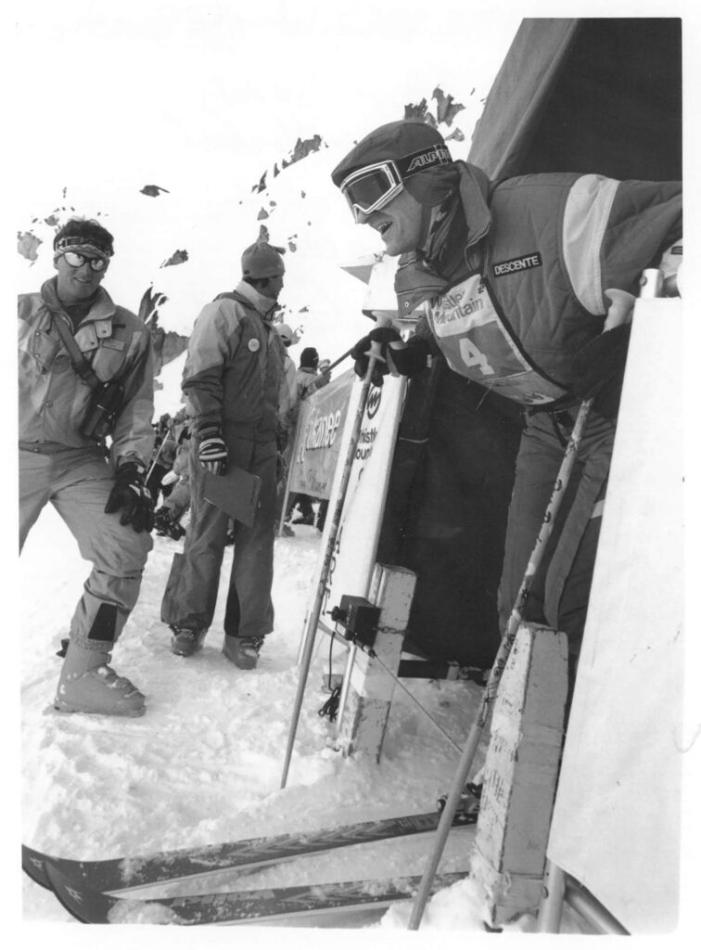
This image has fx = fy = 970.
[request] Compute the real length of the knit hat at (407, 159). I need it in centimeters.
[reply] 27.2 cm.
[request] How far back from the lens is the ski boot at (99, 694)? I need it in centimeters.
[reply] 294.4 cm.
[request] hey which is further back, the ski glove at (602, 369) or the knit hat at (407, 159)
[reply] The knit hat.
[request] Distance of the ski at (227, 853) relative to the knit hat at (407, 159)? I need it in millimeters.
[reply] 1736 mm.
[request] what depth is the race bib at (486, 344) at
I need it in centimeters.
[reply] 240.3 cm.
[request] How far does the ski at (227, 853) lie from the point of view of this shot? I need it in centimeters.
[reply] 225.6 cm.
